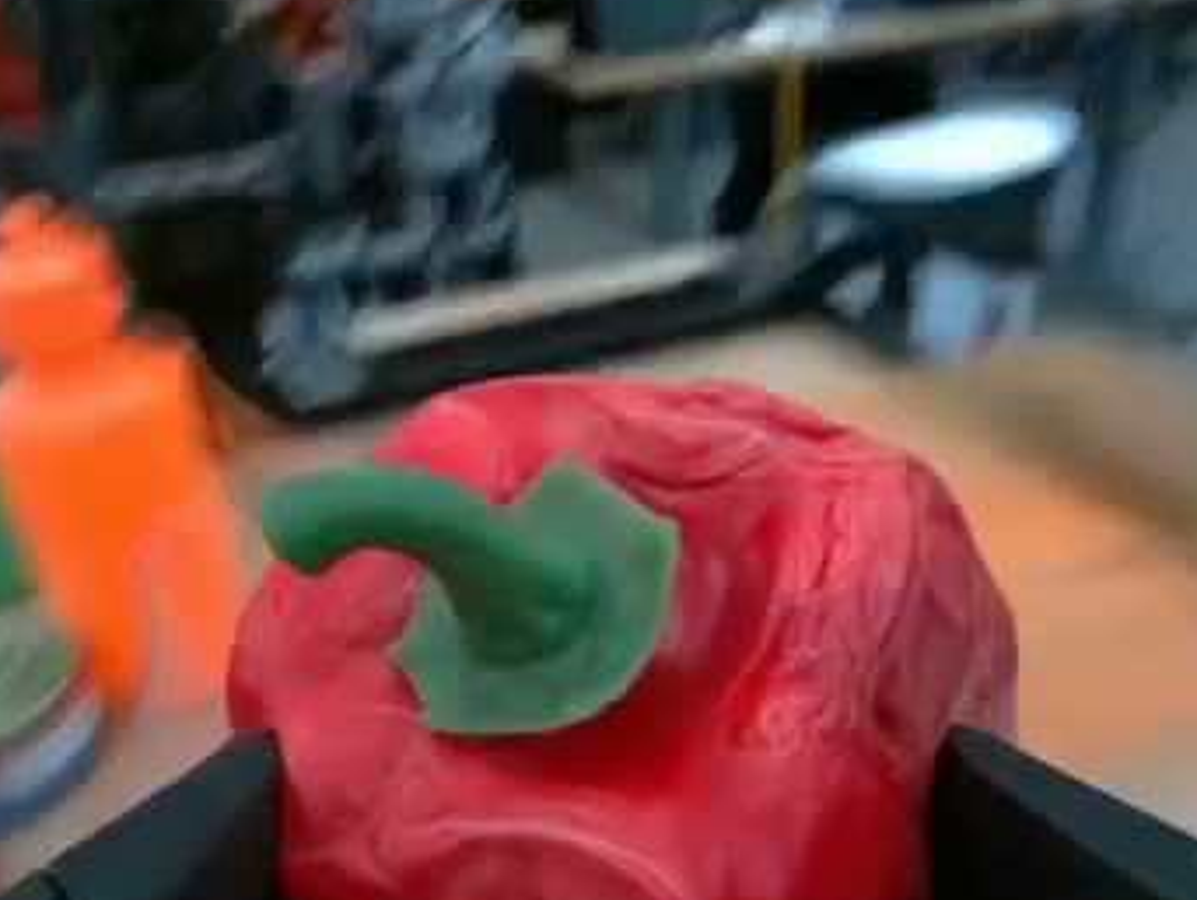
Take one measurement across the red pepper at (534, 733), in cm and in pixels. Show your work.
Actual span ≈ 6.3 cm
Edge pixels: (232, 671), (924, 815)
Span in pixels = √((924 - 232)² + (815 - 671)²) = 707 px
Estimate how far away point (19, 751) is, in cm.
40.2
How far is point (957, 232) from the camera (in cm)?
196.5
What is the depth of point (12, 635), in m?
0.443
